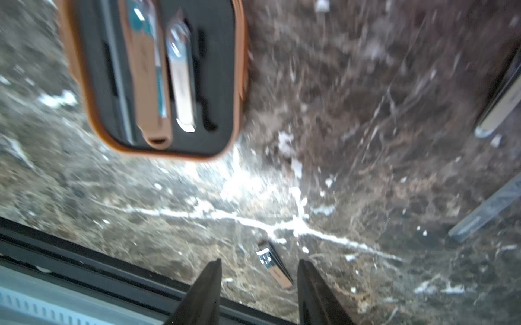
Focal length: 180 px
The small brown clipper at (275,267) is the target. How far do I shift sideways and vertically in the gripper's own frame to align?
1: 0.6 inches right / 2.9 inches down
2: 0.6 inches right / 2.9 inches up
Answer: 1
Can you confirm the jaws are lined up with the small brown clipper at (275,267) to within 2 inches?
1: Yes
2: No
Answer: 2
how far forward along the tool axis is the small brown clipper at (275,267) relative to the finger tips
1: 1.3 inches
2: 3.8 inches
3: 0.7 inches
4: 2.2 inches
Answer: 4
